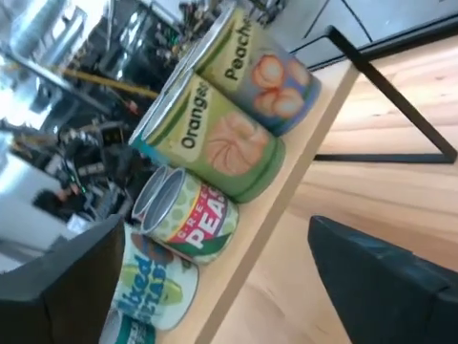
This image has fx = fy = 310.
fingertips to the Peach can at <239, 60> under 0.07 m? nope
